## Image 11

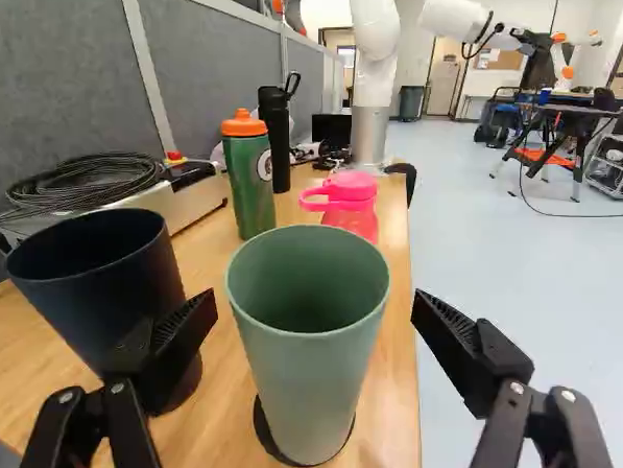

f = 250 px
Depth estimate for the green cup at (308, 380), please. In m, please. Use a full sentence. The estimated depth of the green cup at (308, 380) from the camera is 0.11 metres.
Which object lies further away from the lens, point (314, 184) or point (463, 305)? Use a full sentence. Seen from the camera, of point (314, 184) and point (463, 305) the further one is point (463, 305).
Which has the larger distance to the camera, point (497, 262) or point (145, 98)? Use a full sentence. Of point (497, 262) and point (145, 98), the more remote from the camera is point (497, 262).
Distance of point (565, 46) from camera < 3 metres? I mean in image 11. no
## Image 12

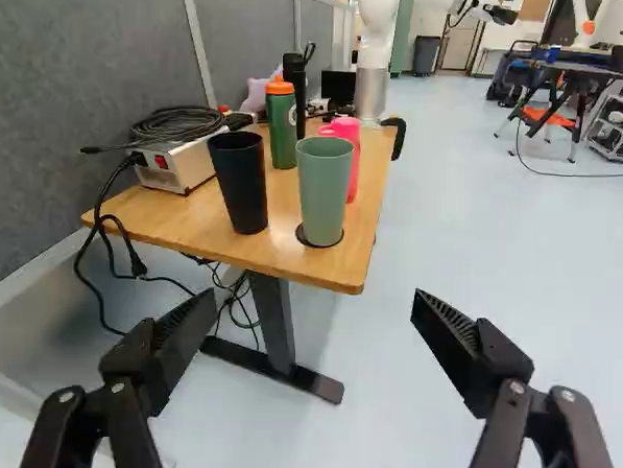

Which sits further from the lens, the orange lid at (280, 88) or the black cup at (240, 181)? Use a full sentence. Of the black cup at (240, 181) and the orange lid at (280, 88), the one farther from the camera is the orange lid.
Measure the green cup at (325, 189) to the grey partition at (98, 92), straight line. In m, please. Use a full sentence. The distance separating the green cup at (325, 189) and the grey partition at (98, 92) is roughly 0.58 metres.
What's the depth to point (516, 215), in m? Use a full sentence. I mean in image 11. Relative to the camera, point (516, 215) sits at a depth of 2.12 metres.
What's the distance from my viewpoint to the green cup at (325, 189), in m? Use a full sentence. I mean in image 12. The depth at the green cup at (325, 189) is 0.37 metres.
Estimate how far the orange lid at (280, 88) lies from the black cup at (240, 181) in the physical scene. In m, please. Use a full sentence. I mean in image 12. The orange lid at (280, 88) lies at a distance from the black cup at (240, 181) of about 0.32 metres.
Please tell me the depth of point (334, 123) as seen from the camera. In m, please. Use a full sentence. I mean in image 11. The distance from the camera to point (334, 123) is 1.27 metres.
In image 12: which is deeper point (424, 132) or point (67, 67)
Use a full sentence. Of point (424, 132) and point (67, 67), the more distant from the viewpoint is point (424, 132).
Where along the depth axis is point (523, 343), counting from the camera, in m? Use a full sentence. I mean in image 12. The distance from the camera to point (523, 343) is 1.02 metres.
